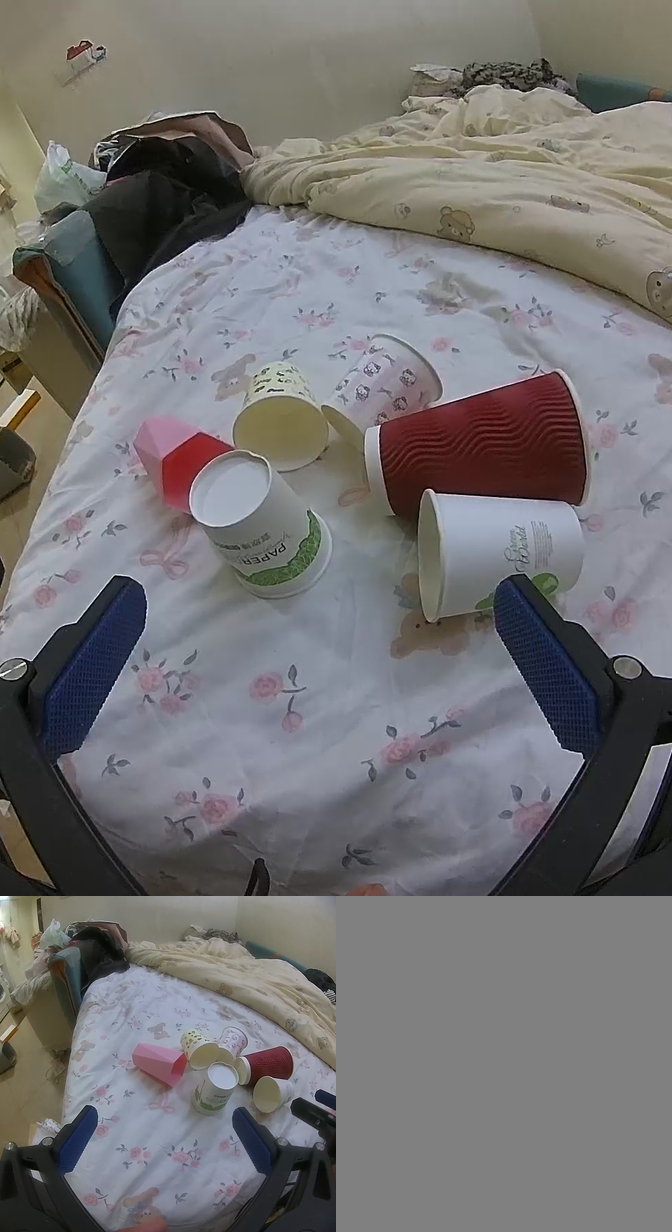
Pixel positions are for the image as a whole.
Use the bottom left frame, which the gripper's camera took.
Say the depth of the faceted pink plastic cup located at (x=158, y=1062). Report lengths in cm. Depth: 27.7cm.
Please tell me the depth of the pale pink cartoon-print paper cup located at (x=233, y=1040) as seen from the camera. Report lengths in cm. I'd say 32.3cm.
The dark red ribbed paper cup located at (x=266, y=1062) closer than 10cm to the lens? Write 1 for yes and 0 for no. 0
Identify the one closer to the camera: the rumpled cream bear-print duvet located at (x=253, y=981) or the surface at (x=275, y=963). It's the rumpled cream bear-print duvet located at (x=253, y=981).
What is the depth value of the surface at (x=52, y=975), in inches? The depth is 14.1in.
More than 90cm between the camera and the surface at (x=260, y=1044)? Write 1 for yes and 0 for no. 0
